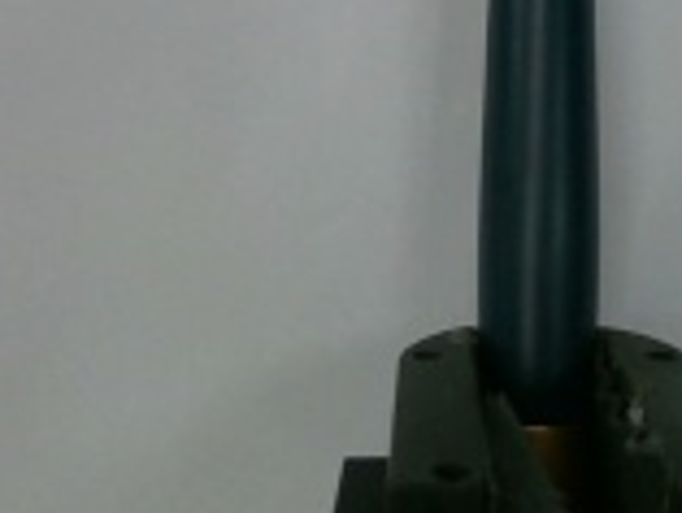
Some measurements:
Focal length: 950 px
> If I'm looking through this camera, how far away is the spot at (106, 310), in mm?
122
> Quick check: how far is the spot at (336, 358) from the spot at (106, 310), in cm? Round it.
3
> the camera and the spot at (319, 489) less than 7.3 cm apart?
no
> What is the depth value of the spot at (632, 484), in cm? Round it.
8
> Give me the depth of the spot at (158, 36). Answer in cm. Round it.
12
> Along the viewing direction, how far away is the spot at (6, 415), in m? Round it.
0.12
